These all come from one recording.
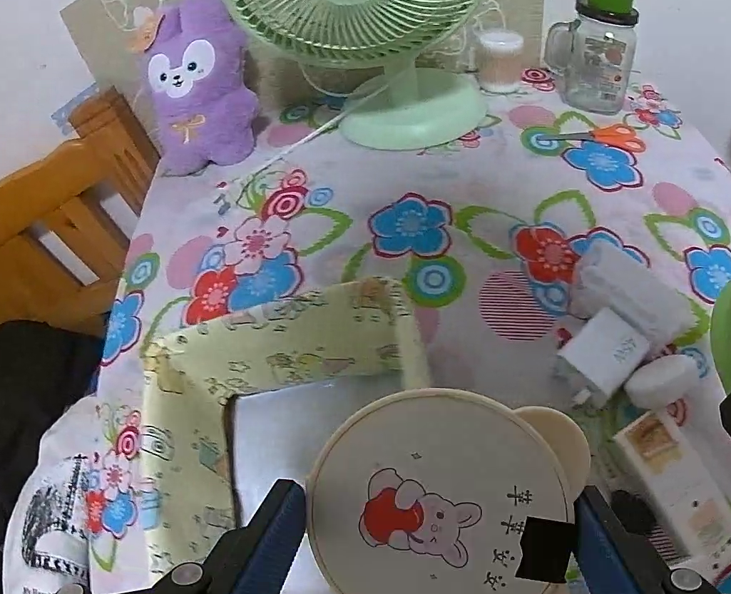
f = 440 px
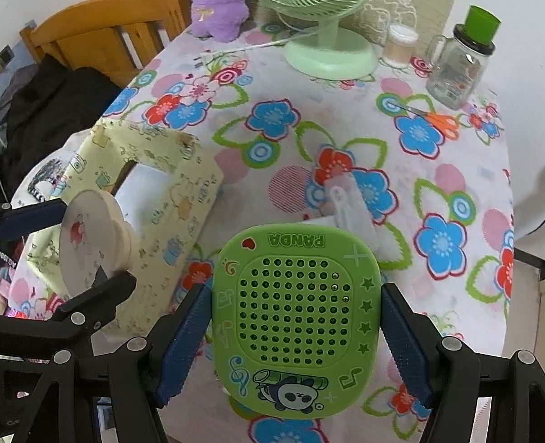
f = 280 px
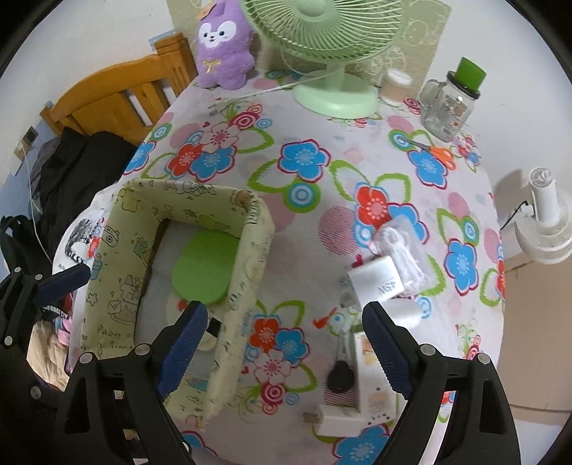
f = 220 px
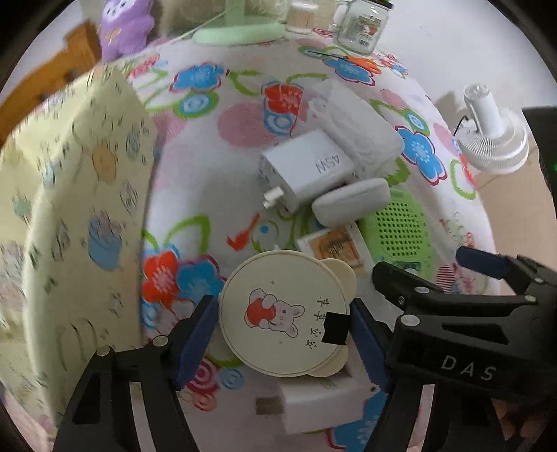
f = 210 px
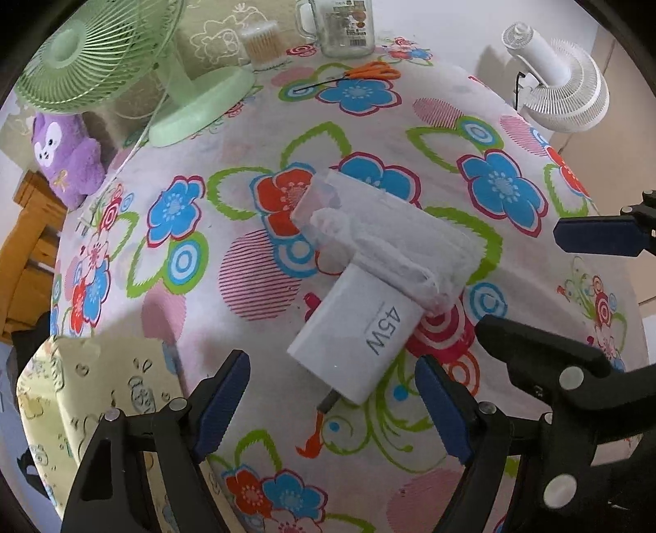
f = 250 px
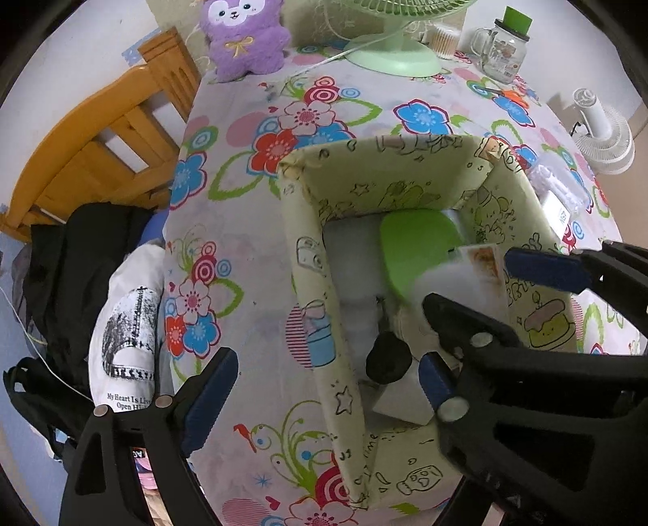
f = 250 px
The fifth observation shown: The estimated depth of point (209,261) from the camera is 170 millimeters.
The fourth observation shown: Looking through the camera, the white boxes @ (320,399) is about 90 millimeters away.
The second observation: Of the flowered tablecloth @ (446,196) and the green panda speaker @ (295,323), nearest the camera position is the green panda speaker.
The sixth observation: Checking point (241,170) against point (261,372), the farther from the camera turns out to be point (241,170).
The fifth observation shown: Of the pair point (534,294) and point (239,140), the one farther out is point (239,140).
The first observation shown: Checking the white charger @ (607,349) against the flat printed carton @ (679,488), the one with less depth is the flat printed carton.
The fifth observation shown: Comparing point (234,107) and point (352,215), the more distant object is point (234,107).
